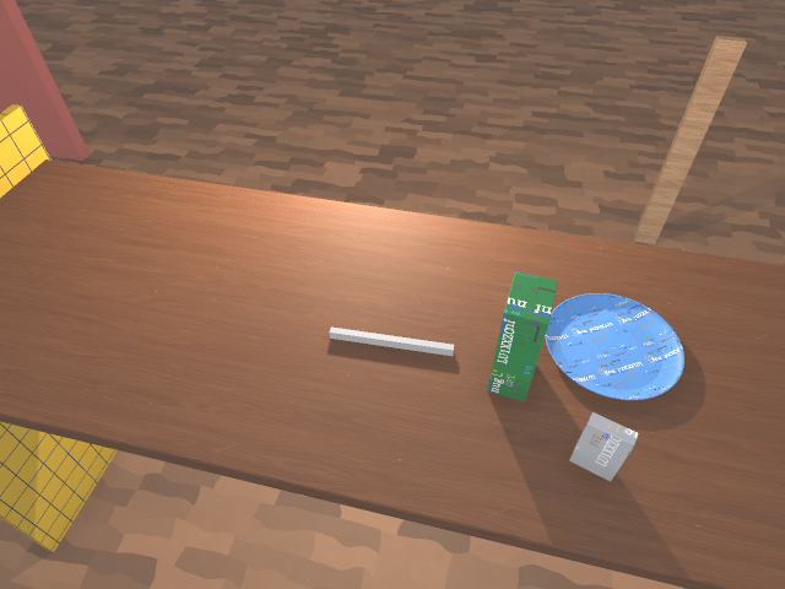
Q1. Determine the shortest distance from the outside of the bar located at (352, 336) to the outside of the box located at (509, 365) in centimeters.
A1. 6cm.

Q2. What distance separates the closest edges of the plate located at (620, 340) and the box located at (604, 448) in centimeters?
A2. 9cm.

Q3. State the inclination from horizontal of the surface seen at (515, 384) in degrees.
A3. 90 degrees.

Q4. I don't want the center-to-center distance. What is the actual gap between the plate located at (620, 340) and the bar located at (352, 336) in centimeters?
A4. 14cm.

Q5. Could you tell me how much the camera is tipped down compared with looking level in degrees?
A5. 47 degrees.

